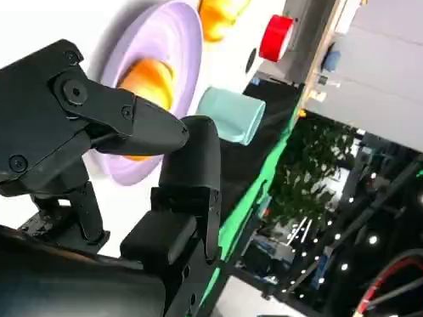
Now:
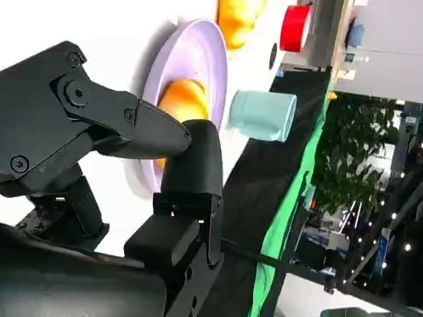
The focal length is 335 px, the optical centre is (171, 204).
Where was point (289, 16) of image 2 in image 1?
[272, 25]
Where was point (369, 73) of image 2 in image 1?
[338, 99]
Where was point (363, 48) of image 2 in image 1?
[336, 74]
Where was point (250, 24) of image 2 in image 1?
[231, 19]
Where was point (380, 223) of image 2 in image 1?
[324, 241]
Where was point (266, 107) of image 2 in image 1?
[235, 108]
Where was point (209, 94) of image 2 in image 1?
[178, 81]
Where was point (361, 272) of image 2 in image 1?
[300, 284]
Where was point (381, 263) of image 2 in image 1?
[319, 278]
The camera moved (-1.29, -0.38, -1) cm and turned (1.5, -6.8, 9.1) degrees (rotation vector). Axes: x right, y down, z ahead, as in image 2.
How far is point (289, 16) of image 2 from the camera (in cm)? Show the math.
Match in image 1: (272, 25)
Lens distortion: small
Corrected for the turn = (272, 25) rotated by (-1.5, 6.8, -9.1) degrees = (285, 12)
Shift in x = 285 - 289 = -4 px, too small to triangulate
Estimated depth ≈ 71.6 cm
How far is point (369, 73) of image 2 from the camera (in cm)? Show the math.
Match in image 1: (338, 99)
Lens distortion: small
Corrected for the turn = (338, 99) rotated by (-1.5, 6.8, -9.1) degrees = (369, 72)
Shift in y = 72 - 73 = -1 px, too small to triangulate
Estimated depth ≈ 215.8 cm
